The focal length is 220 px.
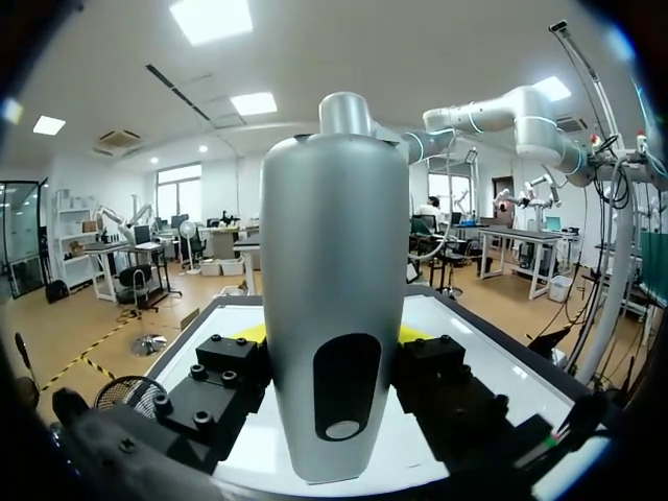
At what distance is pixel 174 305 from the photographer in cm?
210.8

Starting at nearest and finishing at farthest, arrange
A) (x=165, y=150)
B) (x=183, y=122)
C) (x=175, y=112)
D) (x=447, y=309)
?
(x=447, y=309), (x=175, y=112), (x=183, y=122), (x=165, y=150)

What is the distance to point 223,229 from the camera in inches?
143.30

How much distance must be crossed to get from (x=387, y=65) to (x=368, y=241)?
2.705 m

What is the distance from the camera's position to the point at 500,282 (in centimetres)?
253.7

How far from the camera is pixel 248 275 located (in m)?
1.610

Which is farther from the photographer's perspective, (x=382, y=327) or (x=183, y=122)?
(x=183, y=122)

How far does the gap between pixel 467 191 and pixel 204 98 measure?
4.988m

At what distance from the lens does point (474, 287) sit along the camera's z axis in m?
2.498

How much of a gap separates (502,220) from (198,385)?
657.3cm

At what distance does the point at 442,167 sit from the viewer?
4.853 meters

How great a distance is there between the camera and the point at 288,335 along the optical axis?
0.237ft

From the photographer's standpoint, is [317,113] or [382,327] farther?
[317,113]

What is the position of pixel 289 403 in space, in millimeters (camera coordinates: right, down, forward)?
(-19, 70, 77)

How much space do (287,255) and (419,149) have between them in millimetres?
644

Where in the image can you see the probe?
[334,271]

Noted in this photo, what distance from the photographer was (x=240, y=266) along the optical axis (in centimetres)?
347.5

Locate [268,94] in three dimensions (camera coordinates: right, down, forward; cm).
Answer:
(-85.9, -197.8, 234.4)
